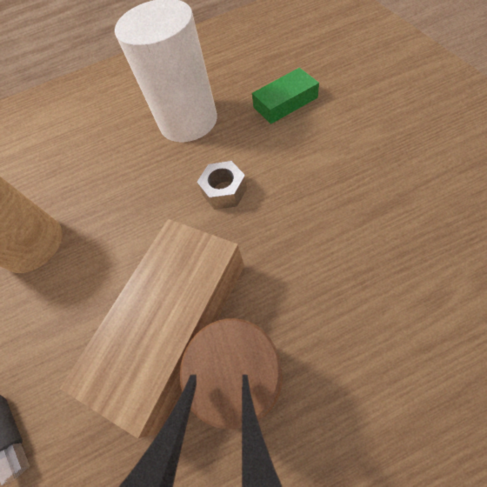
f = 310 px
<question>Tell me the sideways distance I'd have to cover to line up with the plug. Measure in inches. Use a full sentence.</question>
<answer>The sideways correction needed to align the end effector with the plug is 4.7 inches left.</answer>
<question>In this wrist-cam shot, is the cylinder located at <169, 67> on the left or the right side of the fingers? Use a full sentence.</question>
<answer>To grasp the cylinder located at <169, 67>, the jaws have to slide left.</answer>
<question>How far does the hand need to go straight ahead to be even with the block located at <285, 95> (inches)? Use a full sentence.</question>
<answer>Measured along the approach axis, the fingertips are short of the block located at <285, 95> by 6.0 inches.</answer>
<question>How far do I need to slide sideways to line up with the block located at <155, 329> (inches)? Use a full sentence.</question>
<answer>Centering the tool tip on the block located at <155, 329> calls for a sideways translation of 1.5 inches left.</answer>
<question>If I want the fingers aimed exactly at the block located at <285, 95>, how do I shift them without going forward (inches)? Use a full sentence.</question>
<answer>Centering the claw on the block located at <285, 95> means moving it 1.9 inches right and 6.9 inches up.</answer>
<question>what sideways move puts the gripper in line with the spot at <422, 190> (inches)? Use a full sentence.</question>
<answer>The lateral shift required before the jaws line up with the spot at <422, 190> is 5.7 inches right.</answer>
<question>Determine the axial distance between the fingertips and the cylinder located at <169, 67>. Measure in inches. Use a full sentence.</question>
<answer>Depth-wise, along the approach, the cylinder located at <169, 67> lies in front of the fingers by 4.0 inches.</answer>
